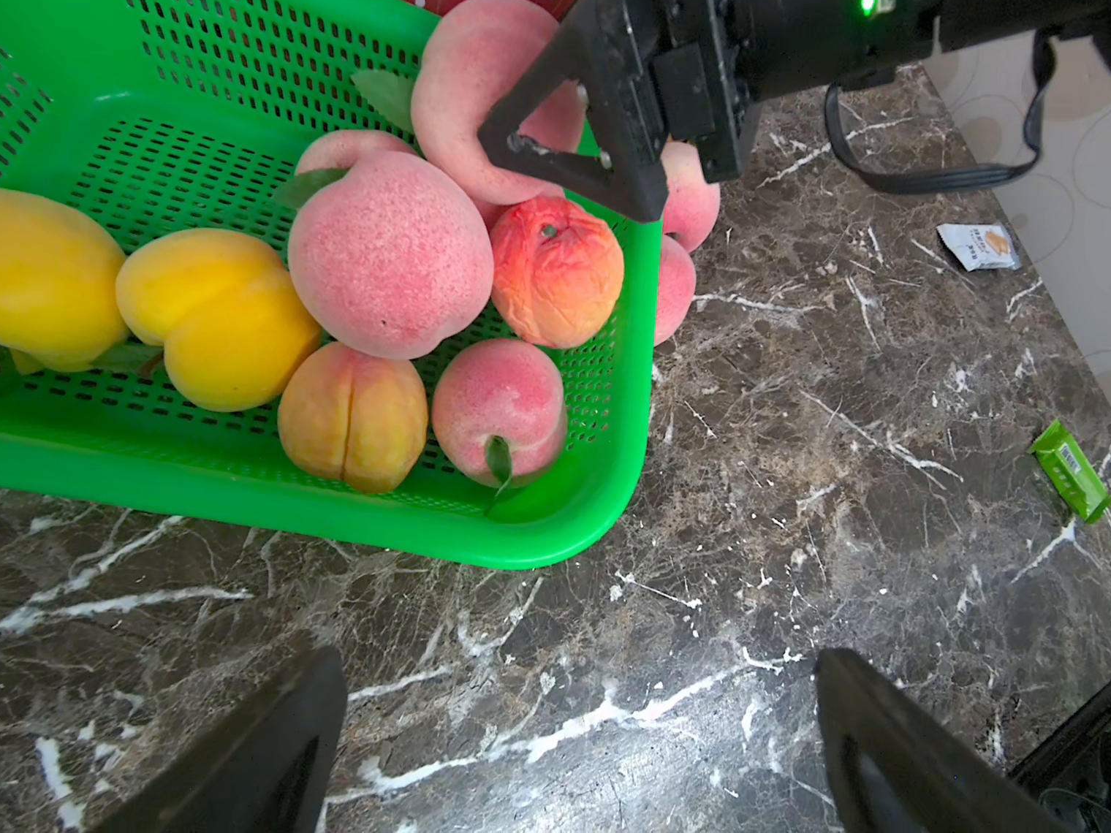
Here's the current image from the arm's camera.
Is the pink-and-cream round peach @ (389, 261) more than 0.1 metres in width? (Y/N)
N.
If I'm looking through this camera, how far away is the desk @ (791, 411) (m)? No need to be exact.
Around 0.40 metres.
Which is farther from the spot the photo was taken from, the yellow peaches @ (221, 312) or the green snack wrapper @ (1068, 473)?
Looks like the green snack wrapper.
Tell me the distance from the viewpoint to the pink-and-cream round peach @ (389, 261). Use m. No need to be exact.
0.19 metres, roughly.
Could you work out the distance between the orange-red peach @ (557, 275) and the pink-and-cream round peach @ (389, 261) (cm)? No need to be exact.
roughly 8 centimetres
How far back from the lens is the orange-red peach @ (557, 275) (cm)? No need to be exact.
24 centimetres, roughly.
